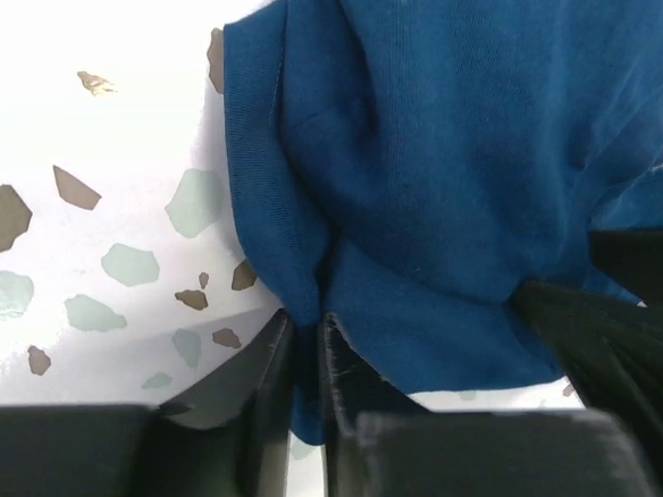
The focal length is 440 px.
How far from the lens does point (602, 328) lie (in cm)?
13.8

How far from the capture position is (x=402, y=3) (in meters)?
0.113

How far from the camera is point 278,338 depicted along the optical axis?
4.55 inches

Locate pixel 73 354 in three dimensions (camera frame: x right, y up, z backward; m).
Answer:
(-0.074, -0.030, -0.125)

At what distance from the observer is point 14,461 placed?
3.1 cm

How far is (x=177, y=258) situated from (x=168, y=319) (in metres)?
0.019

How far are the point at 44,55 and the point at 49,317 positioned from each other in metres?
0.069

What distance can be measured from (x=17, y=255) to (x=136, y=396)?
0.053 meters

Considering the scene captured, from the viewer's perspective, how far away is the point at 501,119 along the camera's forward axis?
0.128 meters

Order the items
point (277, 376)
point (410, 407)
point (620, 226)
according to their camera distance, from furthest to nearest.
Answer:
1. point (620, 226)
2. point (277, 376)
3. point (410, 407)

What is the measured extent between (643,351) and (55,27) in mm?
183

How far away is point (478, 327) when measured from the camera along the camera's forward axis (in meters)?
0.168

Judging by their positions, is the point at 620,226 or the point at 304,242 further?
the point at 620,226

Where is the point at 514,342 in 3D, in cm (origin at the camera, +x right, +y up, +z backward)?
(7.6, -3.9, -18.3)

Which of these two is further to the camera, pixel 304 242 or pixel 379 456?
pixel 304 242

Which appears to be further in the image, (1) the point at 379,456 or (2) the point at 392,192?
(2) the point at 392,192

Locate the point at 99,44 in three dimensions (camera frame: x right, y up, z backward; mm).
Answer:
(-61, 53, -115)

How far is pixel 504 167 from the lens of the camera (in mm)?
137

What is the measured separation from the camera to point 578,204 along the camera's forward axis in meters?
0.172

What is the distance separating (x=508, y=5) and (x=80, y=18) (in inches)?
4.40

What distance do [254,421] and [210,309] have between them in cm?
7.3

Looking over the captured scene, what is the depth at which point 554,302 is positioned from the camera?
15.4 cm

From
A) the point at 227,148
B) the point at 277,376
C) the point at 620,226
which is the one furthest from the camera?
the point at 620,226
